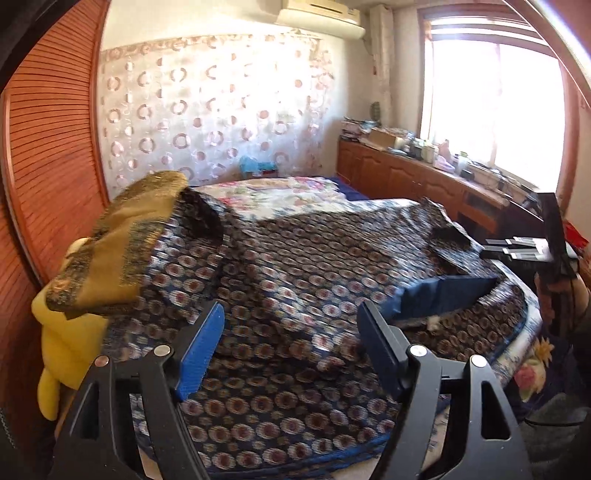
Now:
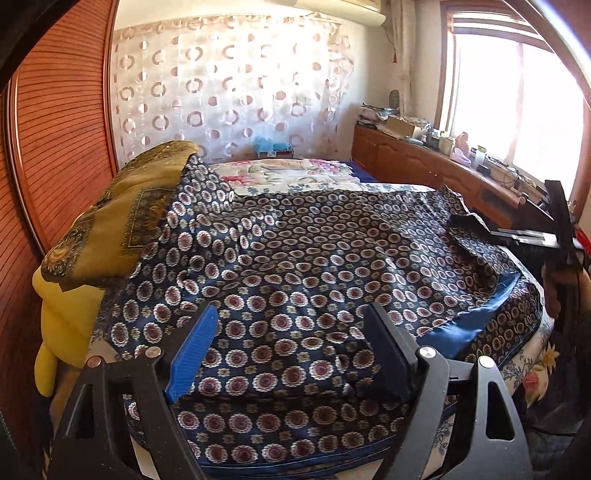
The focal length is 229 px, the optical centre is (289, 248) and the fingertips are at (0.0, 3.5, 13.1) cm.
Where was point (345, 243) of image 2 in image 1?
[326, 264]
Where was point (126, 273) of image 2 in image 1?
[127, 300]
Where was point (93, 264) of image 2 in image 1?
[95, 293]
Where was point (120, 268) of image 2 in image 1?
[121, 296]
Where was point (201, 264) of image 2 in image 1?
[197, 288]
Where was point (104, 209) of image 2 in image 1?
[102, 242]
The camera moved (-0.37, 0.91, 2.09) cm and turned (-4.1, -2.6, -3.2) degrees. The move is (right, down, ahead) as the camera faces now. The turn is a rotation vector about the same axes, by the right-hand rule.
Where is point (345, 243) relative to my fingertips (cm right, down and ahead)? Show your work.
Match in image 1: (326, 264)
Lens distortion: small
Corrected for the turn = (326, 264) rotated by (4.1, 2.6, 3.2) degrees = (336, 250)
Disparity in x = 336 - 345 = -9 px, too small to triangulate
Depth ≈ 27.0 cm
Right of the camera = (x - centre x) * depth / focal length = (345 - 289) * 27.0 / 229 = 6.6 cm
Down from the camera = (y - centre y) * depth / focal length = (243 - 248) * 27.0 / 229 = -0.6 cm
From the fingertips = (right, down, depth) - fingertips = (6.6, -0.6, 27.0) - (0.0, 3.5, 13.1) = (6.6, -4.1, 13.9) cm
Between the fingers? no
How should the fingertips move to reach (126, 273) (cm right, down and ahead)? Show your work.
Match in image 1: (127, 300)
Lens distortion: too large to triangulate
Depth ≈ 16.3 cm
Right of the camera ≈ -14.5 cm
Down from the camera ≈ 2.2 cm
From the fingertips = (right, down, depth) - fingertips = (-14.5, 2.2, 16.3) - (0.0, 3.5, 13.1) = (-14.5, -1.3, 3.2) cm
Between the fingers? no
